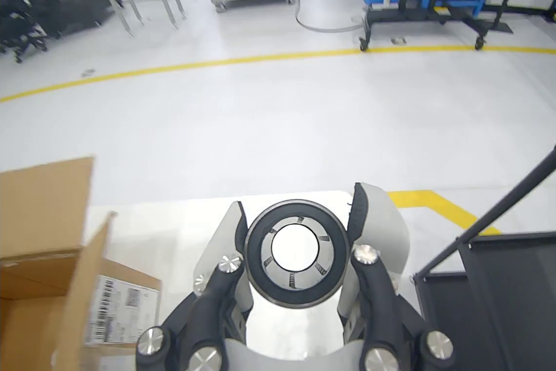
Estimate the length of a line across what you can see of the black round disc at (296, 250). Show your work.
Physical span ≈ 4.9 cm
Opposite edges: (296, 200), (296, 307)
Apparent span = 307 - 200 = 107 px
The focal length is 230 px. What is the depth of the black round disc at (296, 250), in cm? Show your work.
Distance = focal length * physical span / apparent span = 230 * 4.9 / 107 = 10.5 cm
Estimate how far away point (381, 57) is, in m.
1.895
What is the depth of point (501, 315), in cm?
49.5
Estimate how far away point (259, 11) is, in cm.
249.2
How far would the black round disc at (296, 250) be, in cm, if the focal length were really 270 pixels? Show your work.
Distance = focal length * physical span / apparent span = 270 * 4.9 / 107 = 12.4 cm
